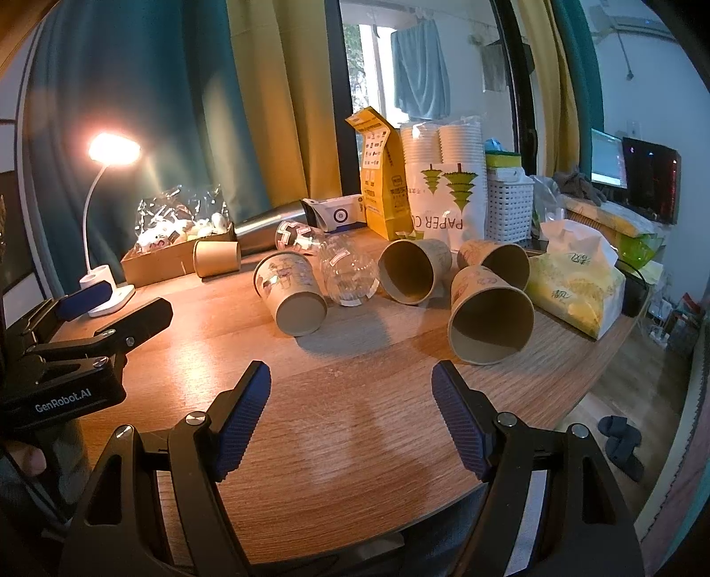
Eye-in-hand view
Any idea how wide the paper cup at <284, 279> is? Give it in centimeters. 5.6 cm.
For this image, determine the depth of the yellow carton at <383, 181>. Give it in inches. 18.4 in.
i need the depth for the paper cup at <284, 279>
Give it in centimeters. 26.9 cm.
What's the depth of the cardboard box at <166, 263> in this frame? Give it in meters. 0.462 m.
